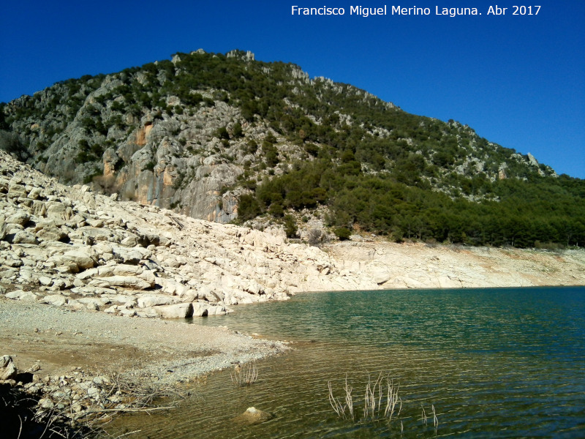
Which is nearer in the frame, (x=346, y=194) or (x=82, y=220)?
(x=82, y=220)

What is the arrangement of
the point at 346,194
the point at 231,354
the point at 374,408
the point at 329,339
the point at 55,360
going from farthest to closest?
the point at 346,194
the point at 329,339
the point at 231,354
the point at 55,360
the point at 374,408

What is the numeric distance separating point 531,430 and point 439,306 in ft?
67.9

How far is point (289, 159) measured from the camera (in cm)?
7825

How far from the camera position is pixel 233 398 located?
26.8ft

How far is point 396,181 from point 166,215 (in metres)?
54.0

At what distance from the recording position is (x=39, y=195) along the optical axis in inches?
918

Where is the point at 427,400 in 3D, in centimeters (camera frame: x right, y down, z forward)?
(292, 392, 791)

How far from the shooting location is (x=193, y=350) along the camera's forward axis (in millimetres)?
12203

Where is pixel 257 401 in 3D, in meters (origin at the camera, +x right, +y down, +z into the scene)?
(-0.76, 3.99, 8.02)

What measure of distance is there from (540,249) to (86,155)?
3365 inches

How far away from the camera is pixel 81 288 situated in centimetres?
1780

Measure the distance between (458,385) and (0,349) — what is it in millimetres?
11060

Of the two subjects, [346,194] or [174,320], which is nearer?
[174,320]

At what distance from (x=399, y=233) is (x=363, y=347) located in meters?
45.0

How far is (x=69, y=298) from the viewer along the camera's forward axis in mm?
16047

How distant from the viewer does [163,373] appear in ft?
31.3

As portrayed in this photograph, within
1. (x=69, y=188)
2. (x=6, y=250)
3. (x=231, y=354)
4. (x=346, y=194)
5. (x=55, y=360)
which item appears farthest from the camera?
(x=346, y=194)

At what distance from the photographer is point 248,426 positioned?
6.80 metres

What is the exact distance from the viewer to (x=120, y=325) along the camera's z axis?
1379cm

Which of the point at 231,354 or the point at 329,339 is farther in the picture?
the point at 329,339

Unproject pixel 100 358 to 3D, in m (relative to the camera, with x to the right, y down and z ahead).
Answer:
(-5.16, 3.73, 9.84)

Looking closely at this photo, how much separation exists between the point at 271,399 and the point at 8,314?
9.83m
